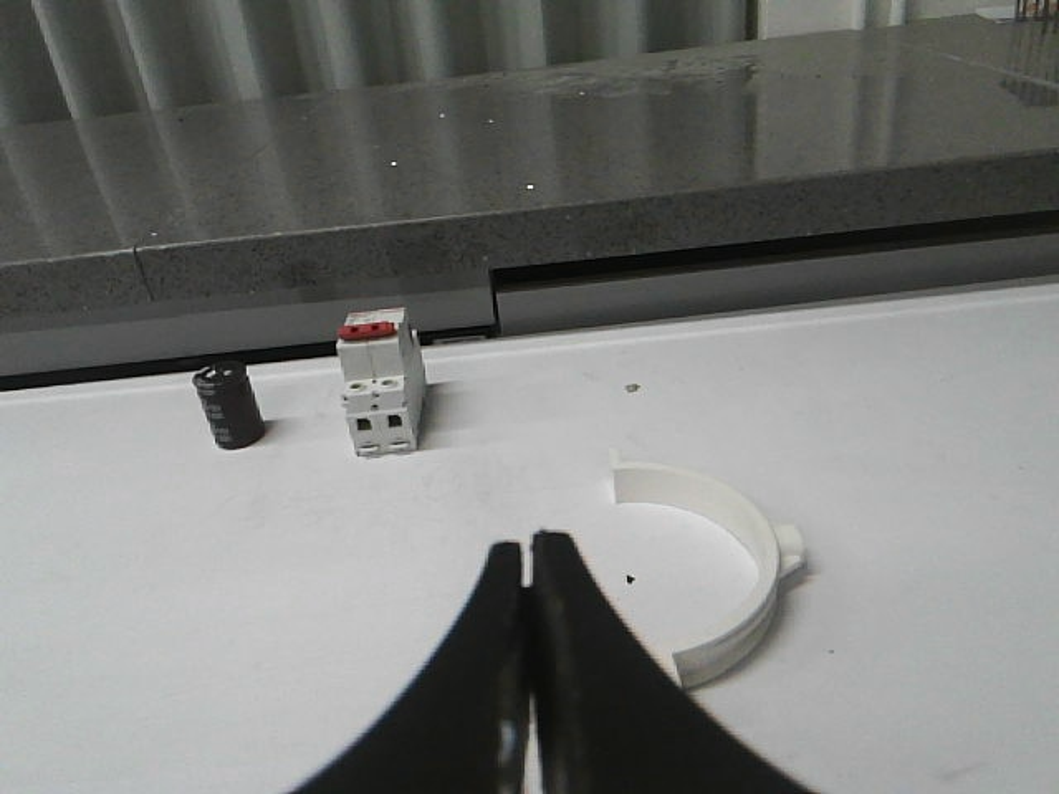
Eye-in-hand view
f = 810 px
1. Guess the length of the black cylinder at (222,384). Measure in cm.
5.2 cm
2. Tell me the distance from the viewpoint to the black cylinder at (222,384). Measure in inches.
18.7 in
